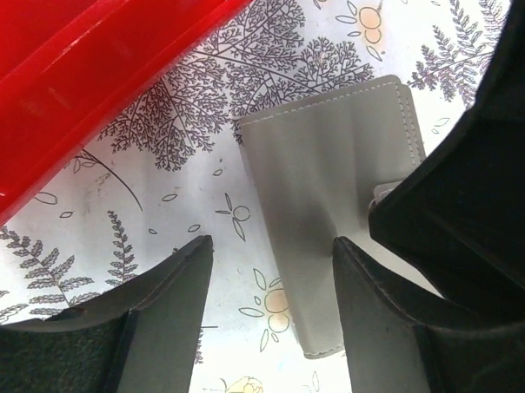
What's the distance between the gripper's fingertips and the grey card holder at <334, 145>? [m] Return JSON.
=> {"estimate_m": 0.049}
